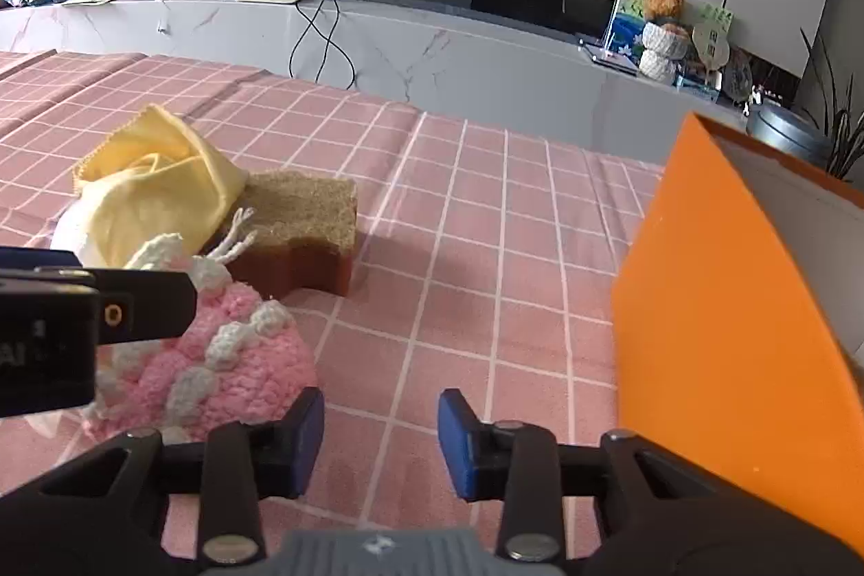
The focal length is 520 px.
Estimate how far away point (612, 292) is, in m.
0.280
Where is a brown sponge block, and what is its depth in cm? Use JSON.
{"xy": [305, 216], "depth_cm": 24.5}
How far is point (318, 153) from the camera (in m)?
0.374
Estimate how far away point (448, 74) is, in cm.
136.5
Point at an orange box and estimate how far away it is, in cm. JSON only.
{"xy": [759, 266], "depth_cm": 12.5}
